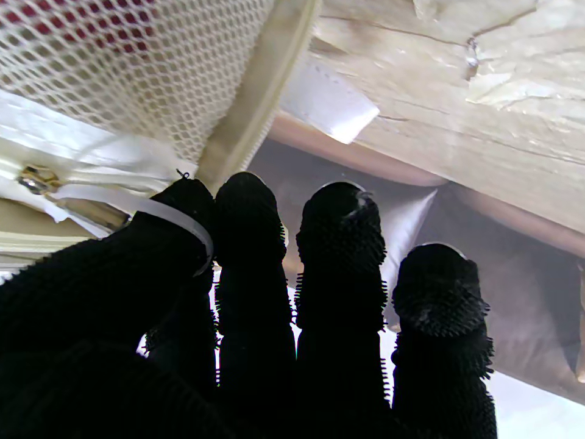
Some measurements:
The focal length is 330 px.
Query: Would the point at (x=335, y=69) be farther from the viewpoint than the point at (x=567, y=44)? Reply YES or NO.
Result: YES.
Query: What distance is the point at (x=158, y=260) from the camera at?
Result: 7.0 centimeters.
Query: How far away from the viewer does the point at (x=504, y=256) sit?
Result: 47.0 centimeters.
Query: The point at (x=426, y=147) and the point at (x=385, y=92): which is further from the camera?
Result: The point at (x=426, y=147).
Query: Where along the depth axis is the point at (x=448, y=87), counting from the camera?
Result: 20.4 centimeters.
